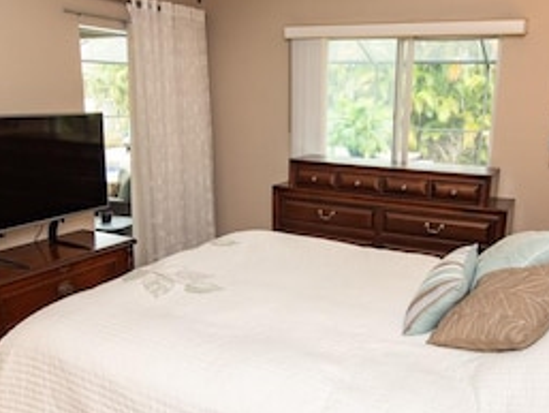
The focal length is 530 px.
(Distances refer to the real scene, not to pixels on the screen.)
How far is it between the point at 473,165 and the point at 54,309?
3023 millimetres

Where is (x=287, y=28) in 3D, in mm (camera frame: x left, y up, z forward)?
(-123, 1376, 4246)

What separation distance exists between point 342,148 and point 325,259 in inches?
77.8

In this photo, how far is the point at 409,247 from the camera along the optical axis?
3585mm

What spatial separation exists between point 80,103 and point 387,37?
2.21 meters

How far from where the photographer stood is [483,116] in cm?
378

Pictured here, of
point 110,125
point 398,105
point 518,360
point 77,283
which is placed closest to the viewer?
point 518,360

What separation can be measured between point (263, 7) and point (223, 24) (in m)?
0.40

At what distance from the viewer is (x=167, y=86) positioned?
418 centimetres

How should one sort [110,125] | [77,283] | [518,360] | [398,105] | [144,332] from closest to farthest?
[518,360] → [144,332] → [77,283] → [398,105] → [110,125]

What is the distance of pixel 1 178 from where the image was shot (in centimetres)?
312

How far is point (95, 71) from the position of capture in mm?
4775

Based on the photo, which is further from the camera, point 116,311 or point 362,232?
point 362,232

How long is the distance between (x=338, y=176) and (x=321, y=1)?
139 centimetres

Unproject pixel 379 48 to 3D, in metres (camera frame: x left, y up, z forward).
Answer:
(-0.81, 1.19, 4.06)

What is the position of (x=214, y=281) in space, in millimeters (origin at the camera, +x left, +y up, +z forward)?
(235, -312, 2214)

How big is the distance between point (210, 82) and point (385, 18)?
1619 mm

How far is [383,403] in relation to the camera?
50.5 inches

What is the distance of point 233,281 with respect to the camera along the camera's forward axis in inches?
87.8

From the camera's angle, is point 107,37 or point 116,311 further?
point 107,37

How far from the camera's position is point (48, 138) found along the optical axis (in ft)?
11.0

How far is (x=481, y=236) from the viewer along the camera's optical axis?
3369 millimetres
